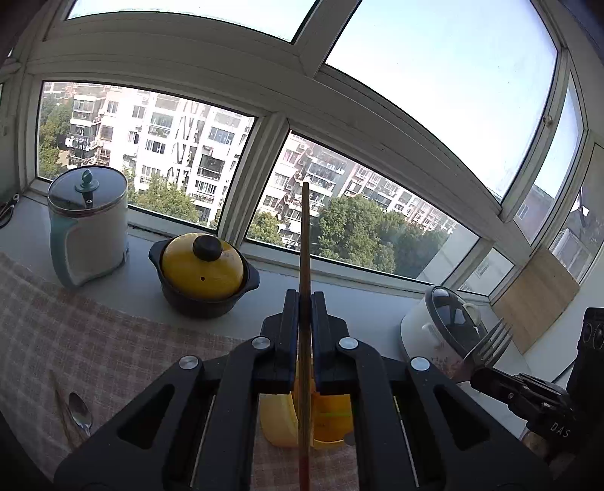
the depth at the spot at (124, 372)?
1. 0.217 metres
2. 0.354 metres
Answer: 1. 0.217 metres
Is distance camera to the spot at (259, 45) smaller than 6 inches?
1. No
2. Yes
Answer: 1. No
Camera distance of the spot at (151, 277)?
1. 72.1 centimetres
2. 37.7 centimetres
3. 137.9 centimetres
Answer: 2. 37.7 centimetres
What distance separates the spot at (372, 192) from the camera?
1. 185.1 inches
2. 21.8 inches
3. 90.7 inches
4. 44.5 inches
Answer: 2. 21.8 inches
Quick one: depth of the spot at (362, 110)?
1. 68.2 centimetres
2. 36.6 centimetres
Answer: 2. 36.6 centimetres
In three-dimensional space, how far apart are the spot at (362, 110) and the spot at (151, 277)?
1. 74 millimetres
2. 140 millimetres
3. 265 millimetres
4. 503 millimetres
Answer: 4. 503 millimetres
